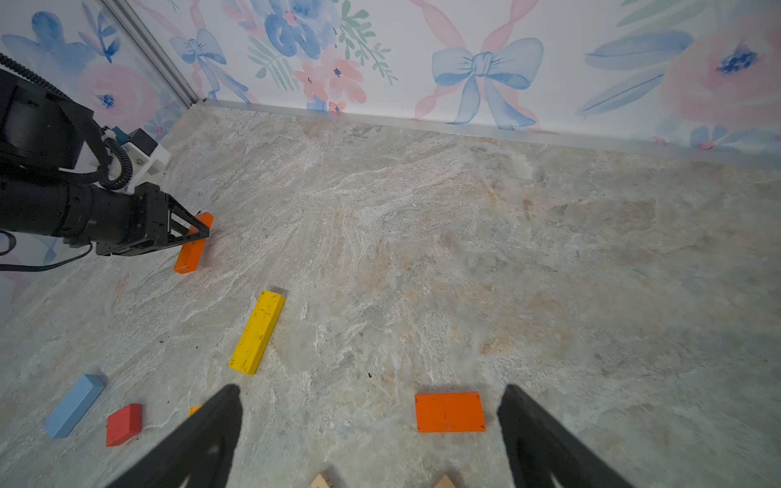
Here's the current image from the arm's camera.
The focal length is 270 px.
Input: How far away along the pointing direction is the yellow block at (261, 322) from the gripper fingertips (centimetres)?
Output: 19.5 centimetres.
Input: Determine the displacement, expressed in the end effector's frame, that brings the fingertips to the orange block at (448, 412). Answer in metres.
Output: Right 0.069 metres, down 0.155 metres and forward 0.099 metres.
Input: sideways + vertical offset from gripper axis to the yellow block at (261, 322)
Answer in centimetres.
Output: Left 13.8 centimetres and down 14.1 centimetres.
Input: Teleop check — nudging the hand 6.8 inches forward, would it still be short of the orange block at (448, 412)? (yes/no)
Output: No.
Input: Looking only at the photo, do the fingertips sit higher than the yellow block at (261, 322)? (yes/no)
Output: No.
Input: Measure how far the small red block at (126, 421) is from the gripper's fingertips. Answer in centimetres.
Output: 38.2 centimetres.
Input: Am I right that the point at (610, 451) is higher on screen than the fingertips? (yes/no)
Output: No.
